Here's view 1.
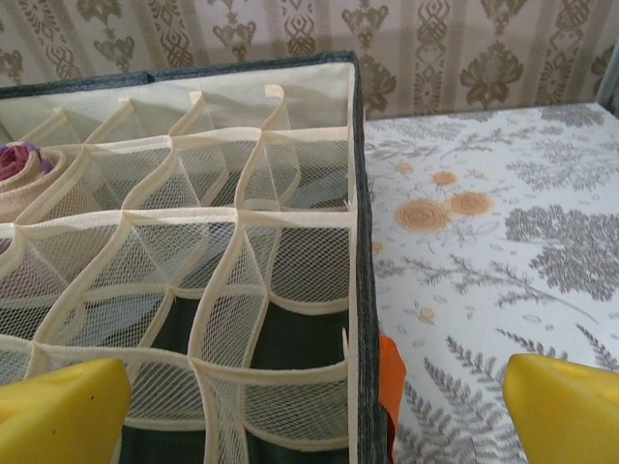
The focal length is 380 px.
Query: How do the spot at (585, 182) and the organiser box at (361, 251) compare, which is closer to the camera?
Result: the organiser box at (361, 251)
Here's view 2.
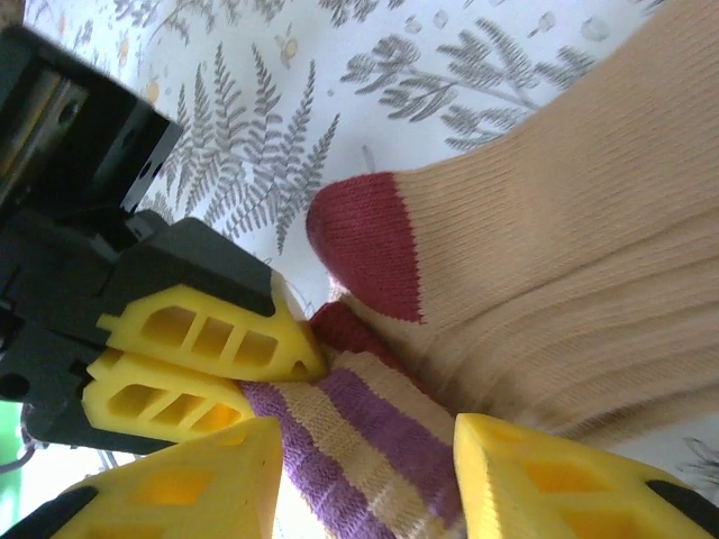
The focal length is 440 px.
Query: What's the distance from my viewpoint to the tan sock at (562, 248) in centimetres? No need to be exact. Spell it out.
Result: eleven centimetres
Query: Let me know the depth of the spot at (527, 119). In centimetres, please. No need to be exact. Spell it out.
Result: eleven centimetres
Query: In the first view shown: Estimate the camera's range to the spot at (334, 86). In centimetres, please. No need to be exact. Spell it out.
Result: twenty-nine centimetres
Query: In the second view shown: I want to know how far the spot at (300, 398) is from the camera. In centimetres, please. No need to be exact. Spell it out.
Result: twelve centimetres
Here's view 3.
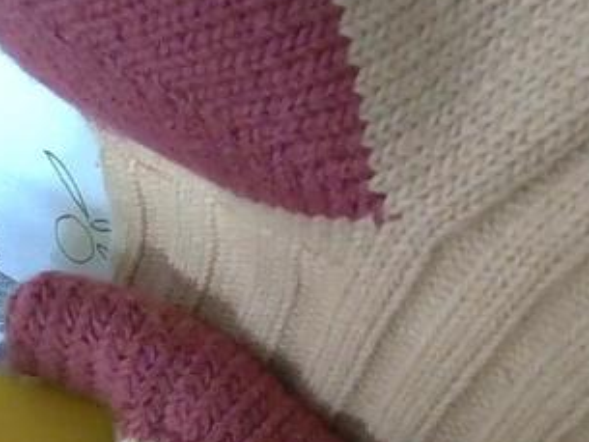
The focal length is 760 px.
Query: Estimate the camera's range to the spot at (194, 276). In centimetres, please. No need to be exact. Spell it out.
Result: ten centimetres
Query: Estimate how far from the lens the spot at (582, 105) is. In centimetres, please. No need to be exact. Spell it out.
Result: seven centimetres
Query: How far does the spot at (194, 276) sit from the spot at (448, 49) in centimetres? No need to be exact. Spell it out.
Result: five centimetres
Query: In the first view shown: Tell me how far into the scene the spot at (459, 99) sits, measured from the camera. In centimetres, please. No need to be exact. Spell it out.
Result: forty-five centimetres
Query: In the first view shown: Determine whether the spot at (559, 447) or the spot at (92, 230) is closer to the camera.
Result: the spot at (559, 447)
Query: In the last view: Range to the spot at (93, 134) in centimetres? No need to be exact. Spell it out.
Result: eleven centimetres
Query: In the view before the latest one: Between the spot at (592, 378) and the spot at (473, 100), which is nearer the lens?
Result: the spot at (592, 378)
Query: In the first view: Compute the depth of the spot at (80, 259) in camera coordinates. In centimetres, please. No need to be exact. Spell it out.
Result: twenty-one centimetres
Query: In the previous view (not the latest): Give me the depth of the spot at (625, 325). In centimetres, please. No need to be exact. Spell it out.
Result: ten centimetres
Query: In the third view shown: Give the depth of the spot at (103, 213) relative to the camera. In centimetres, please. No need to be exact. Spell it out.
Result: twelve centimetres
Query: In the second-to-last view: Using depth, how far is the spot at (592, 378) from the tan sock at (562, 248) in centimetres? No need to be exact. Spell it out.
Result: three centimetres
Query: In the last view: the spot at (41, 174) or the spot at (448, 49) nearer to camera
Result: the spot at (448, 49)
